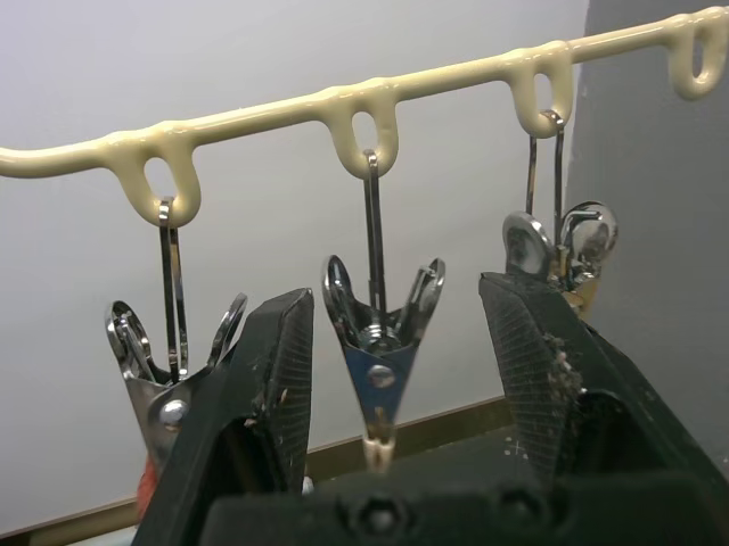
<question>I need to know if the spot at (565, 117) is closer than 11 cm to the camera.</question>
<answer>No.</answer>
